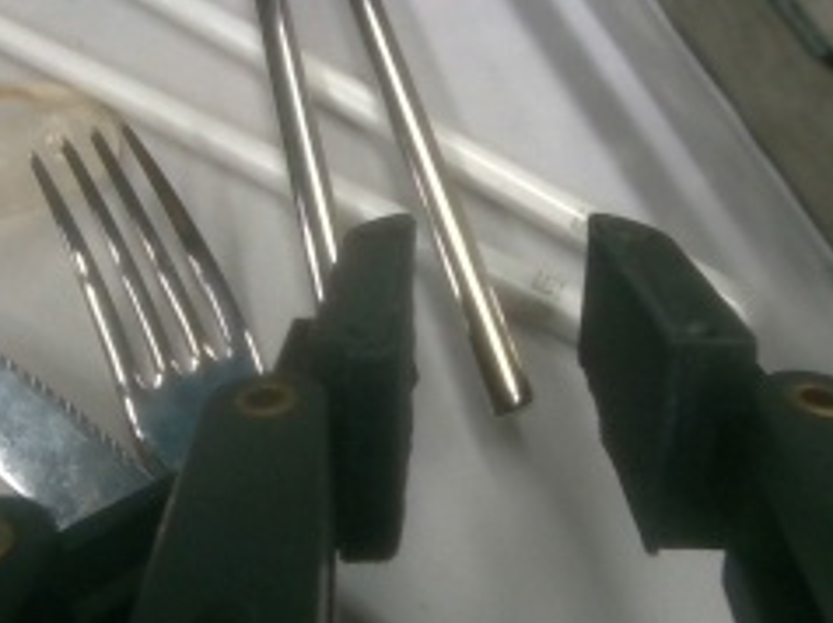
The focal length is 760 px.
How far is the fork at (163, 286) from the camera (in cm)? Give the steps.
Actual span ≈ 2.4 cm
Endpoints: (91, 314), (219, 266)
Apparent span = √((219 − 91)² + (314 − 266)²) = 137 px
Distance = focal length × actual span / apparent span = 760 × 2.4 / 137 = 13.3 cm
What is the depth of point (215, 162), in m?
0.142
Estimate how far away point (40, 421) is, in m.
0.121
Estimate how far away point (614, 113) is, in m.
0.142
